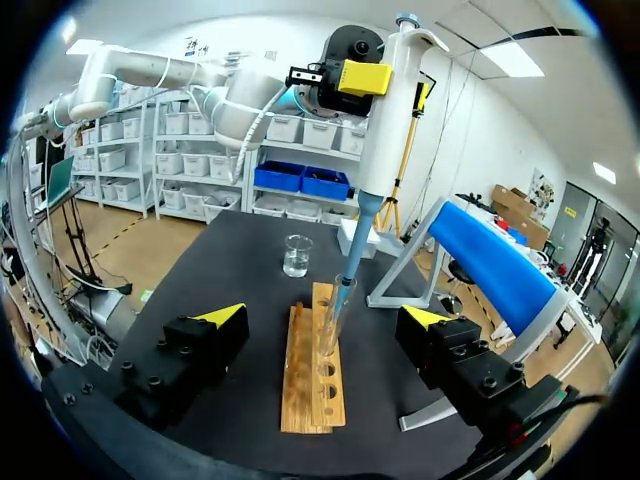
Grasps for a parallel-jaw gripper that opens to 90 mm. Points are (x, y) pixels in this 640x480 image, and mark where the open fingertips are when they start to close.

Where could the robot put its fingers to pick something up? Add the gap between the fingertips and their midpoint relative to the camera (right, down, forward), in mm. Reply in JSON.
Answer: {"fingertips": [[279, 249], [314, 255]], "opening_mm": 83, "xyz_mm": [-63, 45, 489]}

